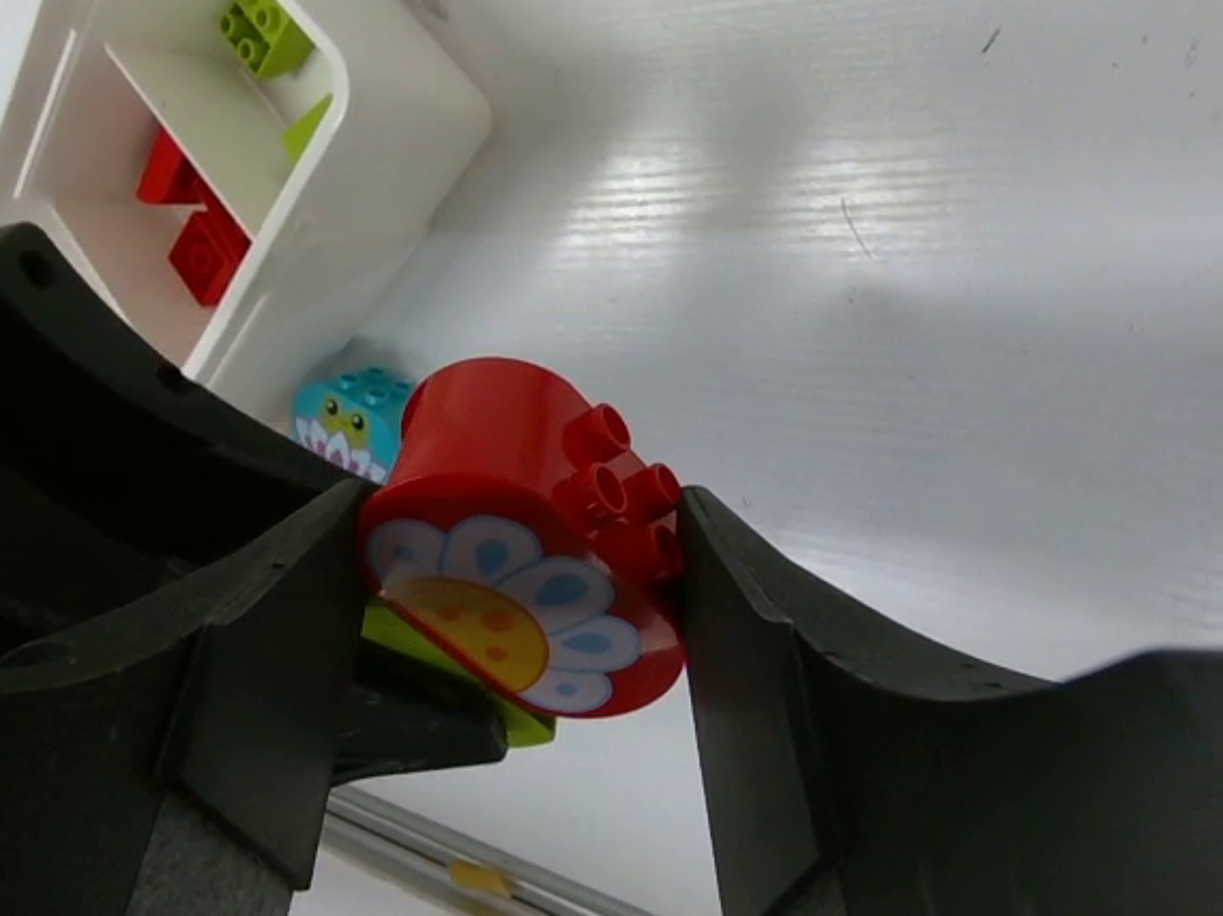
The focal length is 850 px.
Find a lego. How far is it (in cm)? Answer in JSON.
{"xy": [520, 539], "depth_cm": 12.7}
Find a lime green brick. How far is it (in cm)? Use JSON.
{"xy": [387, 627], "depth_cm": 14.5}
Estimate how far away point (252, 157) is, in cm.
33.1
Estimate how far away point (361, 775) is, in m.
0.16
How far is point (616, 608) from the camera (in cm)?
13.2
